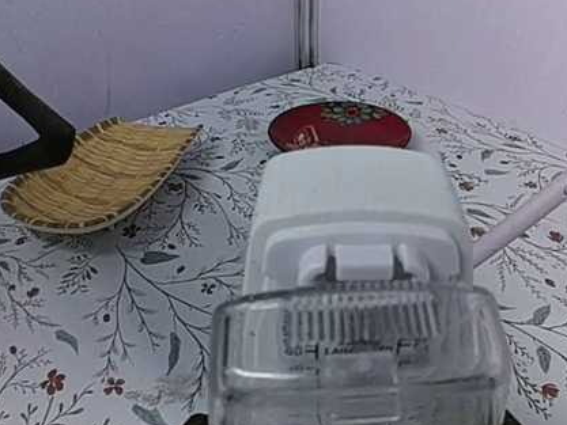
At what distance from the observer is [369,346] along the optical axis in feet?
0.210

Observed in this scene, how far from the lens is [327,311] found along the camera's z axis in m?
0.067

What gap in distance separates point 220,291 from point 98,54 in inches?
16.83

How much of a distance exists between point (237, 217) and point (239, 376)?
351 millimetres

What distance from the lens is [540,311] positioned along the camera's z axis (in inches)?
11.59

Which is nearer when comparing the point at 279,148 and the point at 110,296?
the point at 110,296

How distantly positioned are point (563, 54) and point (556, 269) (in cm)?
28.0

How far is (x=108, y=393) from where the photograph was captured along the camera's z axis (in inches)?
10.51

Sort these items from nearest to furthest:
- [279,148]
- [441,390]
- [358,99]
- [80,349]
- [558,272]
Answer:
[441,390], [80,349], [558,272], [279,148], [358,99]

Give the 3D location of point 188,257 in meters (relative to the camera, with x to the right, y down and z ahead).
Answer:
(-0.078, 0.036, 0.373)

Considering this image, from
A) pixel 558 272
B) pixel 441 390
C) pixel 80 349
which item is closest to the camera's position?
pixel 441 390

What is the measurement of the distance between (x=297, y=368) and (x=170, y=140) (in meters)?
0.453

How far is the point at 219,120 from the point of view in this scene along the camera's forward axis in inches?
23.21

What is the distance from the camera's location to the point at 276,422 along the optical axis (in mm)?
64

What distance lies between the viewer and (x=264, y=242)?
7.5 cm

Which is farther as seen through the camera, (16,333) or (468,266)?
(16,333)

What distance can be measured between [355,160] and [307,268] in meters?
0.025

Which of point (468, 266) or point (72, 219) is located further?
point (72, 219)

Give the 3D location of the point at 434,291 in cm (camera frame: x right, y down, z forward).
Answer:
(2.3, 1.2, 6.7)

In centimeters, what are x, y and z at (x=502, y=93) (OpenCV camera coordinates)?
(28.0, -15.6, 53.8)

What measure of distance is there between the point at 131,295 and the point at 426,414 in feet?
1.019

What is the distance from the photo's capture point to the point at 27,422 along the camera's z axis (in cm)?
24.6

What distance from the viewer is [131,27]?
0.599 meters
